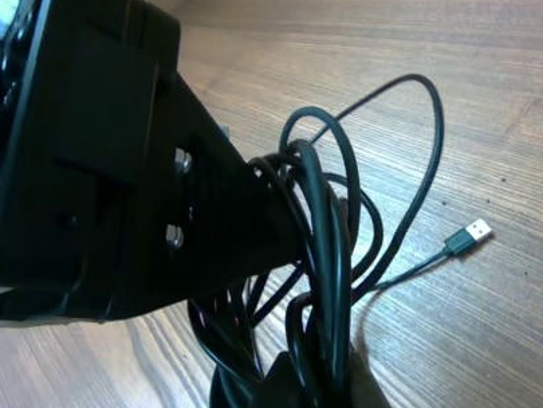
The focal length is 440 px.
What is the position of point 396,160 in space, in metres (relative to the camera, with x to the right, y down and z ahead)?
(0.100, -0.035, 0.337)

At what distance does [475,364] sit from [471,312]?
31mm

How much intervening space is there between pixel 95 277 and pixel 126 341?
330 mm

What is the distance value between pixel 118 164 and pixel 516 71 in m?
0.340

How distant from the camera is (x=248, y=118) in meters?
0.472

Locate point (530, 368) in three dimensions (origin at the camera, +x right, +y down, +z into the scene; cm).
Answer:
(13.8, 8.8, 21.4)

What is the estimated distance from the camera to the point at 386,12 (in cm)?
44.8

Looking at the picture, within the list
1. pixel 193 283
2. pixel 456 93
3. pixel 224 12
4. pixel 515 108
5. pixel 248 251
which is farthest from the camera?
pixel 224 12

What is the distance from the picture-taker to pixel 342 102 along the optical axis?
0.408 meters

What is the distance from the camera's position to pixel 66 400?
38.7 centimetres

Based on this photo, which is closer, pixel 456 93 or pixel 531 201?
pixel 531 201

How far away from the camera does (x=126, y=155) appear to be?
0.265ft

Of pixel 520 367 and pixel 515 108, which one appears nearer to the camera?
pixel 520 367

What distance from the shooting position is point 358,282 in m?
0.297

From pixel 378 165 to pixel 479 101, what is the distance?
0.305 feet

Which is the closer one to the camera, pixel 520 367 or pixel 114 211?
pixel 114 211

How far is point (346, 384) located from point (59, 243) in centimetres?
5.9

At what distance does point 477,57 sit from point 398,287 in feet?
0.700

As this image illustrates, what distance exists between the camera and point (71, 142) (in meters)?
0.073

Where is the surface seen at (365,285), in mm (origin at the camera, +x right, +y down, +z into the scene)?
(65, 56, 293)

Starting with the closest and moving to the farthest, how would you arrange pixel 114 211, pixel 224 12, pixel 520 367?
pixel 114 211 < pixel 520 367 < pixel 224 12

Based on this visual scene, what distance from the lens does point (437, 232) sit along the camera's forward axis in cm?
28.5

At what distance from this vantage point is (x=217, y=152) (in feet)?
0.418
